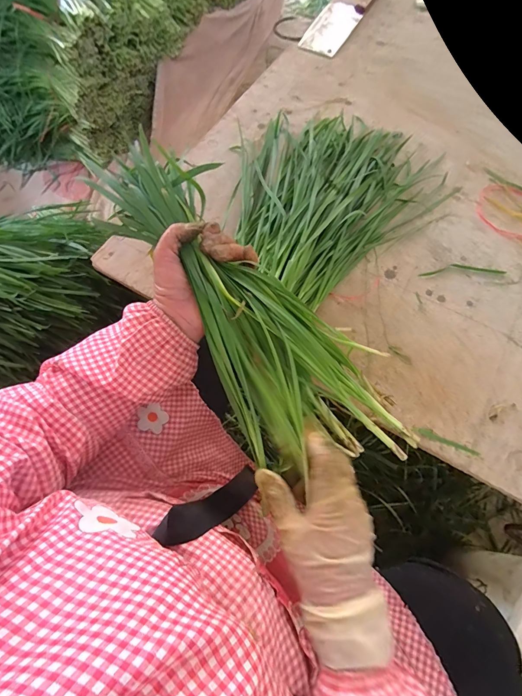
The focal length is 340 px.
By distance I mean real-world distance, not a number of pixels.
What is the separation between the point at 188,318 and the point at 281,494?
180 millimetres

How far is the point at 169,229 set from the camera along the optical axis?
1.037 ft

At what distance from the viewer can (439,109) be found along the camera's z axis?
68.8 cm

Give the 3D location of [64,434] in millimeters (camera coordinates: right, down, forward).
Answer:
(-169, 74, 285)

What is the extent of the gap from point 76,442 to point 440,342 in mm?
471

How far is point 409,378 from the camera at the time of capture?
0.47 m

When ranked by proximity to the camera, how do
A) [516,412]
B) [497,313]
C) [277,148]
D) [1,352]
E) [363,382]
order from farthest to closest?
[277,148], [1,352], [497,313], [516,412], [363,382]

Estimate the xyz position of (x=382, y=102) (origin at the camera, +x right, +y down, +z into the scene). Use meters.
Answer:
(0.239, -0.487, 0.692)

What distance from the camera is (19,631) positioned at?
0.14 meters

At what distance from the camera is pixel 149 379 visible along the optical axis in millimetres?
316

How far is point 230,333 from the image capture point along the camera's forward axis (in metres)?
0.31

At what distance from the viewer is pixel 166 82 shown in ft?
3.61

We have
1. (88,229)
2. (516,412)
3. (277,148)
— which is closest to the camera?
(516,412)

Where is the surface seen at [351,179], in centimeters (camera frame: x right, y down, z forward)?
(14.7, -27.6, 56.8)

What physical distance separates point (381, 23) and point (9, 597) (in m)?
1.12

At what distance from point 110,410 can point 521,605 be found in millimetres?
498

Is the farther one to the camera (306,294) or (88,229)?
(88,229)

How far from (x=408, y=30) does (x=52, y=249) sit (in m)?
0.91

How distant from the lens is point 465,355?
0.49 meters

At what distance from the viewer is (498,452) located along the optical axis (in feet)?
1.43

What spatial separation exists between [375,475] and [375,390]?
12.41 inches

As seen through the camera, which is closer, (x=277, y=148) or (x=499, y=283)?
(x=499, y=283)
